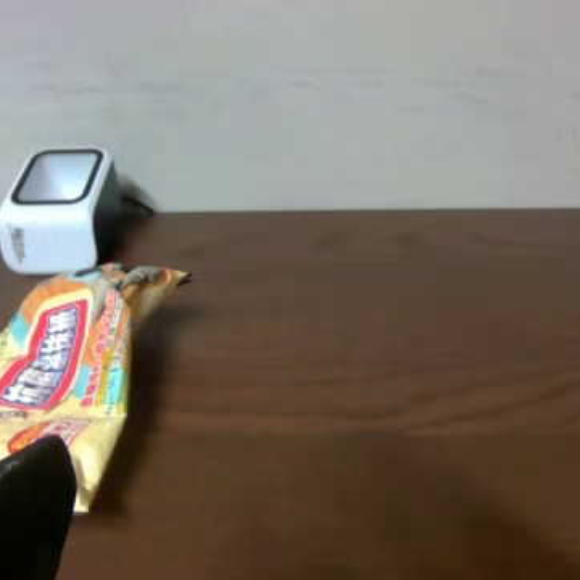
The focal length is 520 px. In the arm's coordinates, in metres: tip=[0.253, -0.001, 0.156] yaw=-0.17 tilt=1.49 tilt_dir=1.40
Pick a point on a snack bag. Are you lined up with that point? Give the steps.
Snack bag: pixel (45, 387)
Where the gripper would land if lowered straight down: below the picture
Error right in the picture ~ -0.169 m
Error up in the picture ~ 0.171 m
Picture right, in the arm's axes = (cos(yaw), sin(yaw)) = (cos(-0.17), sin(-0.17)) = (0.986, -0.169)
Picture up, in the arm's axes = (-sin(yaw), cos(yaw)) = (0.169, 0.986)
Move = error right * picture right + error up * picture up = -0.169 * (0.986, -0.169) + 0.171 * (0.169, 0.986) = (-0.138, 0.197) m
Target = tip + move = (0.253, -0.001) + (-0.138, 0.197) = (0.115, 0.196) m
Distance to move = sqrt((-0.138)**2 + 0.197**2) = 0.241 m
Lined up (within 0.02 m)? 0.241 >= 0.02, so no
